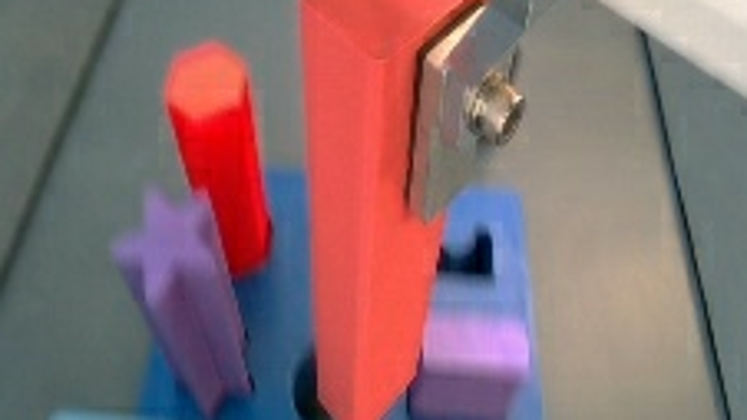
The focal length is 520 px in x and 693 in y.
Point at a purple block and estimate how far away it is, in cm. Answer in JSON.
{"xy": [173, 266], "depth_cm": 21.0}
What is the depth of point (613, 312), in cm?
38.0
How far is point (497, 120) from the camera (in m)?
0.112
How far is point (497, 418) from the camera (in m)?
0.285
